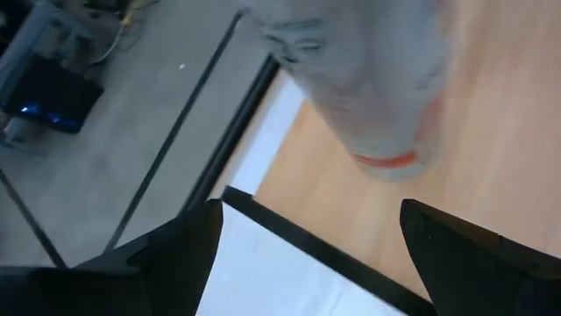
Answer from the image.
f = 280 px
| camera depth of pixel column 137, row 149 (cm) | 190.6 |
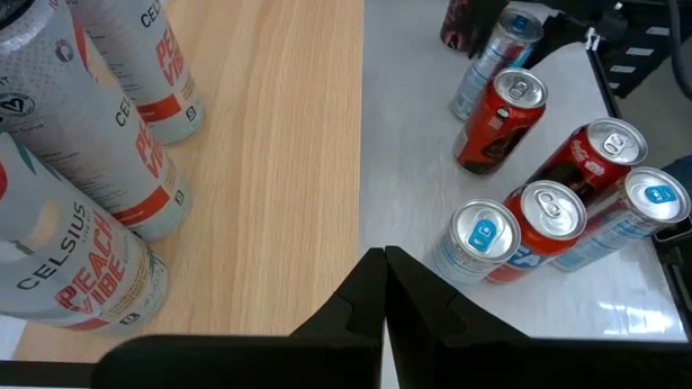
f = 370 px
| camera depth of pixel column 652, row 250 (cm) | 42.2 |
